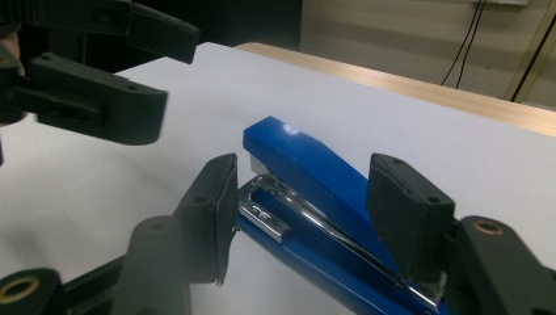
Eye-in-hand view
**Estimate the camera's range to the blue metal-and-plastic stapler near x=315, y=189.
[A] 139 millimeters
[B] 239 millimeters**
[A] 139 millimeters

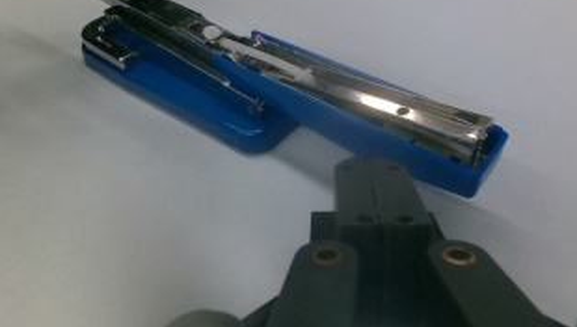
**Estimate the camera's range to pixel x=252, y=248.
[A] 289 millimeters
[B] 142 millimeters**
[B] 142 millimeters

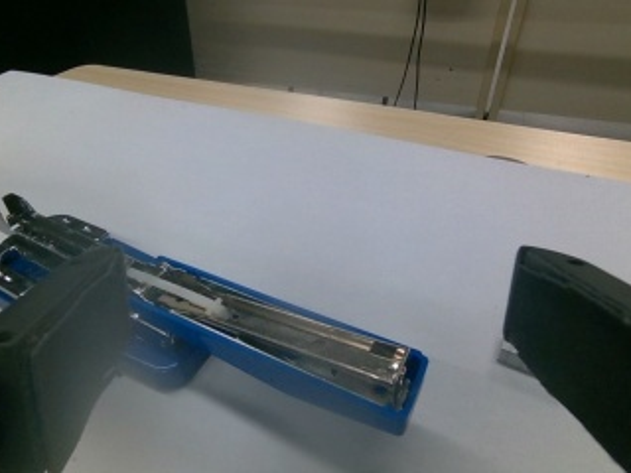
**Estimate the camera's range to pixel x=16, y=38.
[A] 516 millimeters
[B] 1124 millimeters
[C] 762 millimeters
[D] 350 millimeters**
[C] 762 millimeters

